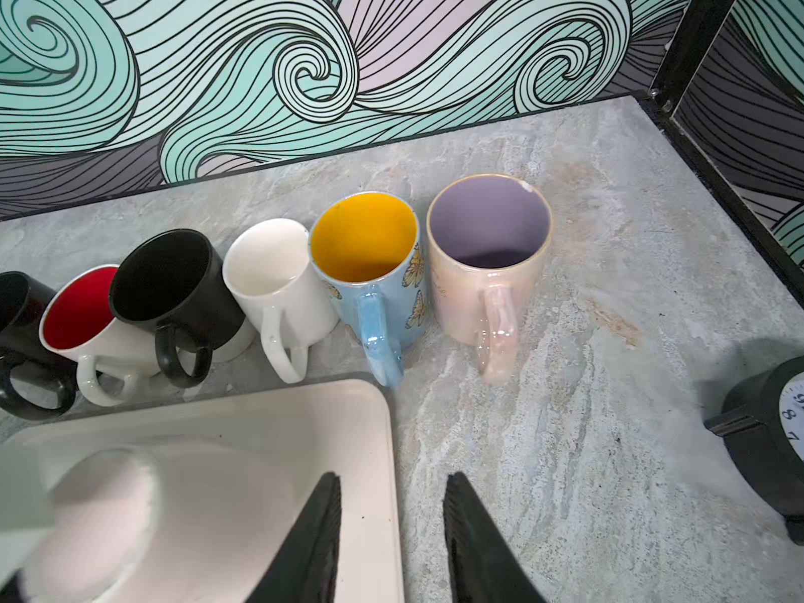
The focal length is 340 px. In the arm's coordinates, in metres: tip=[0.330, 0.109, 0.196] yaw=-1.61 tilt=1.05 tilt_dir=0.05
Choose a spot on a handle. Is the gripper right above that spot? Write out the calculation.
Handle: at (382, 350)
Going straight down, the gripper lands at: (425, 517)
Error right in the image ≈ -0.017 m
Error up in the image ≈ 0.085 m
Image right, in the arm's axes = (cos(yaw), sin(yaw)) = (cos(-1.61), sin(-1.61)) = (-0.039, -0.999)
Image up, in the arm's axes = (-sin(yaw), cos(yaw)) = (0.999, -0.039)
Move = error right × image right + error up × image up = -0.017 × (-0.039, -0.999) + 0.085 × (0.999, -0.039) = (0.086, 0.014) m
Target = tip + move = (0.330, 0.109) + (0.086, 0.014) = (0.416, 0.123) m
Length of the move = √(0.086² + 0.014²) = 0.087 m
Lined up (within 0.02 m)? 0.087 ≥ 0.02, so no
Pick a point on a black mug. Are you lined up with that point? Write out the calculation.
Black mug: at (164, 285)
Going straight down, the gripper lands at: (425, 517)
Error right in the image ≈ -0.232 m
Error up in the image ≈ 0.176 m
Image right, in the arm's axes = (cos(yaw), sin(yaw)) = (cos(-1.61), sin(-1.61)) = (-0.039, -0.999)
Image up, in the arm's axes = (-sin(yaw), cos(yaw)) = (0.999, -0.039)
Move = error right × image right + error up × image up = -0.232 × (-0.039, -0.999) + 0.176 × (0.999, -0.039) = (0.185, 0.225) m
Target = tip + move = (0.330, 0.109) + (0.185, 0.225) = (0.515, 0.334) m
Length of the move = √(0.185² + 0.225²) = 0.291 m
Lined up (within 0.02 m)? 0.291 ≥ 0.02, so no
